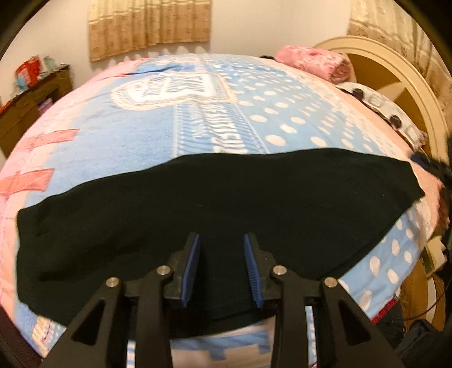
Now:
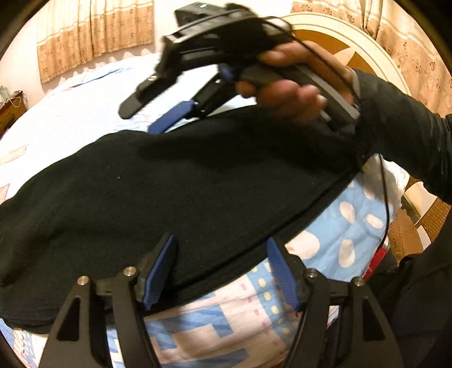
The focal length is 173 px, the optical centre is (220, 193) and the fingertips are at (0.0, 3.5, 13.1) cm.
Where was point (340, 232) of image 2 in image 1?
[365, 283]
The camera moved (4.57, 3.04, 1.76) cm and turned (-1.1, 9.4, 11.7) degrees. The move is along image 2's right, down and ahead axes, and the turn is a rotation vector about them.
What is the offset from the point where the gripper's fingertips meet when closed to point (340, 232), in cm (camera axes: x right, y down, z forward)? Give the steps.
In image 1: (365, 283)
Lens distortion: too large to triangulate
Depth by eye ≈ 14.4 cm
Right of the camera ≈ 12.4 cm
Down from the camera ≈ 4.0 cm
Offset = (right, down, depth) − fingertips = (12.4, 4.0, 14.4) − (0.0, 3.5, 13.1) = (12.4, 0.5, 1.3) cm
Between the fingers? no
